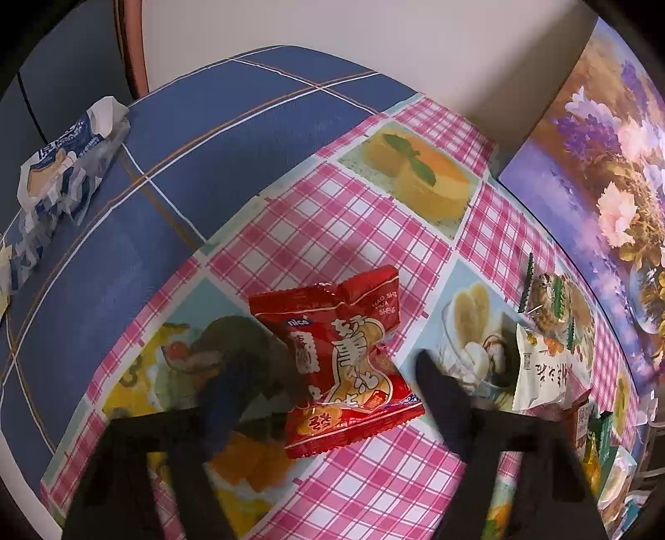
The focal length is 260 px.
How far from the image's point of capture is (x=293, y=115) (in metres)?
0.210

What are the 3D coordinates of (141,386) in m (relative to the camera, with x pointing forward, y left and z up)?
(0.106, 0.107, -0.058)

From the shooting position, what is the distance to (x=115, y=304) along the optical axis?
0.119 m

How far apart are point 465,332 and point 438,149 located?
19.2 centimetres

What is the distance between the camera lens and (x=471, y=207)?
0.655 ft

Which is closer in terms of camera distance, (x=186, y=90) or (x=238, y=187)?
(x=238, y=187)

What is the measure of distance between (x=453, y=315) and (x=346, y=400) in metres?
0.100

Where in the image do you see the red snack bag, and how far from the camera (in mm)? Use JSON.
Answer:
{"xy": [341, 365], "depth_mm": 97}

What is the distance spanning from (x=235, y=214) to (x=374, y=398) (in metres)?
0.137

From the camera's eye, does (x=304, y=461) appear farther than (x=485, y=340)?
No

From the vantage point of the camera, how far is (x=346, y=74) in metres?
0.274

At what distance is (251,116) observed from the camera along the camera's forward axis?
0.660 feet

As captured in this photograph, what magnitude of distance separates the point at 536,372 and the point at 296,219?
20.6cm

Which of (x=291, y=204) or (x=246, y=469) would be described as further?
(x=291, y=204)

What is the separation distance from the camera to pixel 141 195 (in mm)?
150

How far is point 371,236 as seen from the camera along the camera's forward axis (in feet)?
0.548

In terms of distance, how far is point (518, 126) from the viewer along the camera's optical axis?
237 millimetres

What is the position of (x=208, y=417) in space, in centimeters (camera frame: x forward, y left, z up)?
(6.8, 4.0, -4.3)
